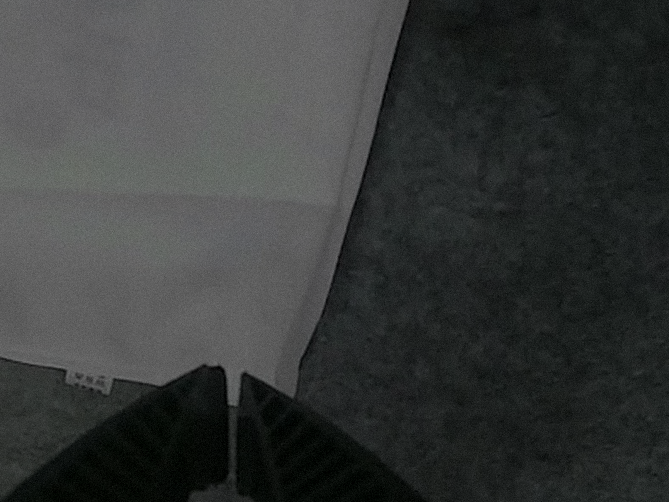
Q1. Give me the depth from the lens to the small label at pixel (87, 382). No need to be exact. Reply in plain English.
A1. The depth of the small label at pixel (87, 382) is 23 centimetres.

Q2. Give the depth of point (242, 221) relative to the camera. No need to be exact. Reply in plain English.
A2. In camera coordinates, point (242, 221) has a depth of 21 centimetres.

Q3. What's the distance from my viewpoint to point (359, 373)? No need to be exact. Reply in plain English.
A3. The camera's distance to point (359, 373) comes out to 23 centimetres.

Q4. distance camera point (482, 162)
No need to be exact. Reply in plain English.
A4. The estimated depth of point (482, 162) from the camera is 21 centimetres.

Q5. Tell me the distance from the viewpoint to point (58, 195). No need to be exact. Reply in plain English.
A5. The camera's distance to point (58, 195) comes out to 21 centimetres.

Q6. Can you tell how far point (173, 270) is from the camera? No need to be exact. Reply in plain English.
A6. The camera depth at point (173, 270) is 22 centimetres.

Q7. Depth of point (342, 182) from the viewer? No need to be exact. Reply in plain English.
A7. Measured from the camera, point (342, 182) is 21 centimetres away.

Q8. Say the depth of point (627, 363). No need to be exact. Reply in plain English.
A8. From the lens, point (627, 363) is about 24 centimetres away.

